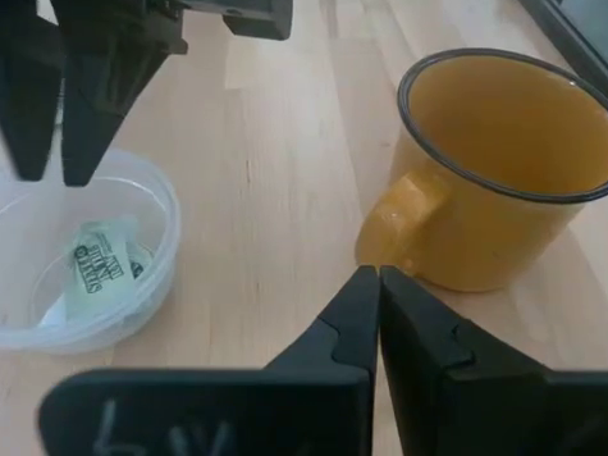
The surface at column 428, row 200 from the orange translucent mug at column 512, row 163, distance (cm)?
I get 11.3 cm.

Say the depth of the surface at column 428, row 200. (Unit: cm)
It's 17.3 cm away.

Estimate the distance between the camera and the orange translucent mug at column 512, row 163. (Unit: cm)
The camera is 25.0 cm from the orange translucent mug at column 512, row 163.

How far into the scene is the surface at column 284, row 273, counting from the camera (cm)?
Roughly 24.2 cm.

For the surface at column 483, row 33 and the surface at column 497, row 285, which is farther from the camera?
The surface at column 483, row 33 is deeper.

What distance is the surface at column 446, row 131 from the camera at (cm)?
Close to 24.6 cm.

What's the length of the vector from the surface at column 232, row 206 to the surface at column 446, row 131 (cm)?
Estimated: 14.2 cm.

